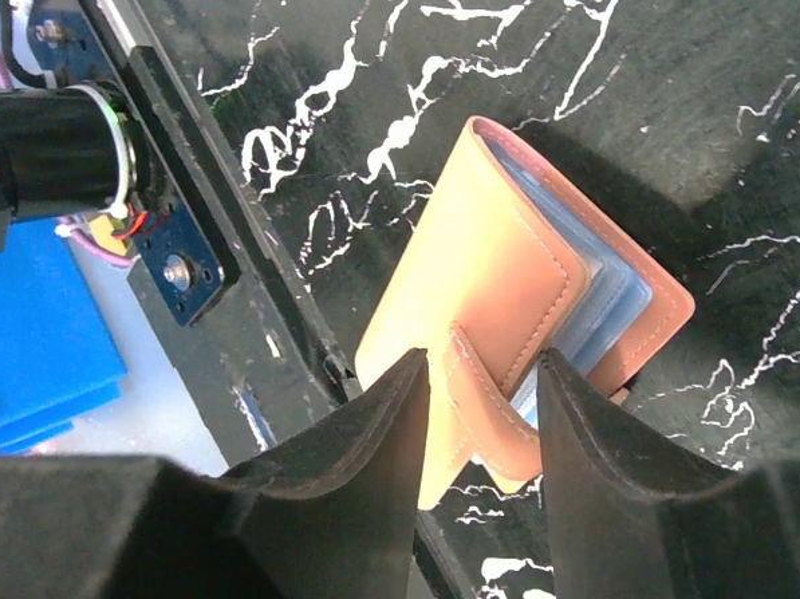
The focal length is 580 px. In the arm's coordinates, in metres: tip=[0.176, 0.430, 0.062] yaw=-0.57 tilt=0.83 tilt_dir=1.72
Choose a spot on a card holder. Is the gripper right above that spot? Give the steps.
Card holder: at (489, 283)
Spot straight below the gripper: (483, 356)
Offset right in the image ≈ -0.002 m
Offset up in the image ≈ 0.018 m
Image right, in the arm's axes = (cos(yaw), sin(yaw)) = (cos(-0.57), sin(-0.57)) = (0.842, -0.540)
Image up, in the arm's axes = (-sin(yaw), cos(yaw)) = (0.540, 0.842)
Move = offset right * image right + offset up * image up = -0.002 * (0.842, -0.540) + 0.018 * (0.540, 0.842) = (0.008, 0.016) m
Goal = tip + move = (0.176, 0.430) + (0.008, 0.016) = (0.184, 0.446) m
Length of the move = sqrt(0.008^2 + 0.016^2) = 0.018 m
Lined up (within 0.02 m)? 0.018 < 0.02, so yes
